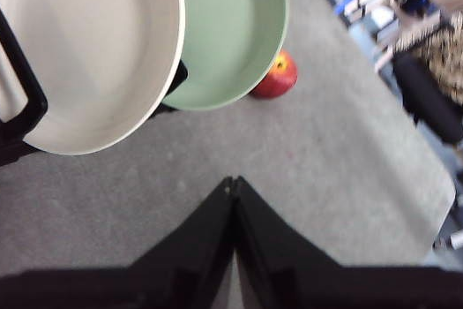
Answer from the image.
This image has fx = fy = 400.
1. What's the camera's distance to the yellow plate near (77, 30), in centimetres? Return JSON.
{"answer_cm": 33.4}
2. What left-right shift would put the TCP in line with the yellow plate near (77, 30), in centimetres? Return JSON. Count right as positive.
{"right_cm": -13.0}
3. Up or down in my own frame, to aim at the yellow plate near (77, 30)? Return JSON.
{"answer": "up"}
